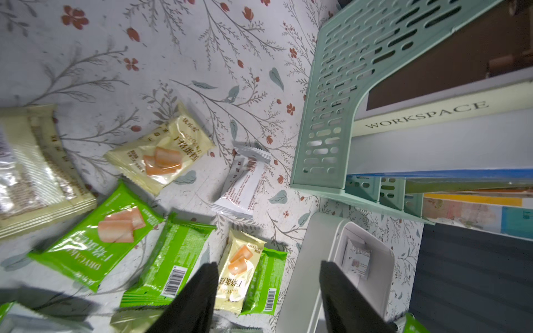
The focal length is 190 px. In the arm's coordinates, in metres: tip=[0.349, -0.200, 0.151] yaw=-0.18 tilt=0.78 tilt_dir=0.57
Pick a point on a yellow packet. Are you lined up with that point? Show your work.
Yellow packet: pixel (241, 255)
Going straight down, the gripper lands at: (196, 221)
Offset right in the picture: about 0.049 m
Offset up in the picture: about -0.043 m
Picture right, in the arm's axes = (cos(yaw), sin(yaw)) = (cos(-0.18), sin(-0.18)) = (0.984, -0.179)
Picture up, in the arm's axes = (-sin(yaw), cos(yaw)) = (0.179, 0.984)
Move = offset right * picture right + offset up * picture up = 0.049 * (0.984, -0.179) + (-0.043) * (0.179, 0.984) = (0.041, -0.051) m
New position = tip + move = (0.349, -0.200) + (0.041, -0.051) = (0.390, -0.251) m
Length of the move = sqrt(0.041^2 + (-0.051)^2) = 0.065 m
Lined up (within 0.02 m)? 0.065 >= 0.02, so no
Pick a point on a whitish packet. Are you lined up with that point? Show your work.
Whitish packet: pixel (236, 202)
Going straight down, the gripper lands at: (196, 221)
Offset right in the picture: about 0.042 m
Offset up in the picture: about 0.016 m
Picture right, in the arm's axes = (cos(yaw), sin(yaw)) = (cos(-0.18), sin(-0.18)) = (0.984, -0.179)
Picture up, in the arm's axes = (-sin(yaw), cos(yaw)) = (0.179, 0.984)
Move = offset right * picture right + offset up * picture up = 0.042 * (0.984, -0.179) + 0.016 * (0.179, 0.984) = (0.044, 0.008) m
New position = tip + move = (0.349, -0.200) + (0.044, 0.008) = (0.393, -0.192) m
Length of the move = sqrt(0.044^2 + 0.008^2) = 0.045 m
Lined up (within 0.02 m)? 0.045 >= 0.02, so no
